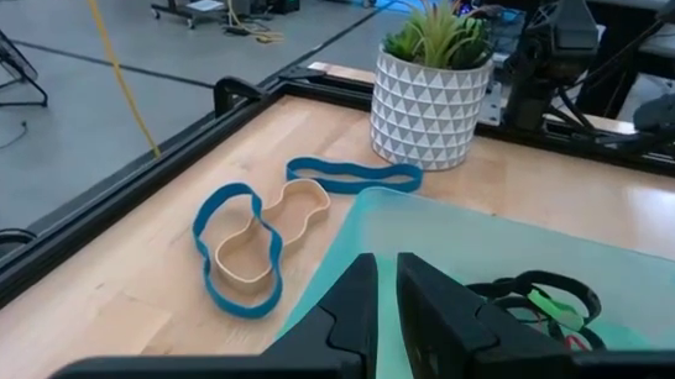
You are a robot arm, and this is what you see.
up/down move to align with the shallow translucent teal plastic bin at pixel (666, 310) (tool frame): 12.4 centimetres down
axial distance tip to the shallow translucent teal plastic bin at pixel (666, 310): 15.0 centimetres
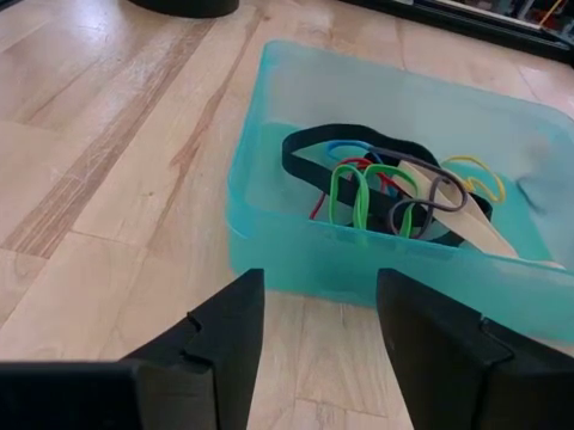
axial distance tip to the shallow translucent teal plastic bin at pixel (573, 220): 17.0 centimetres
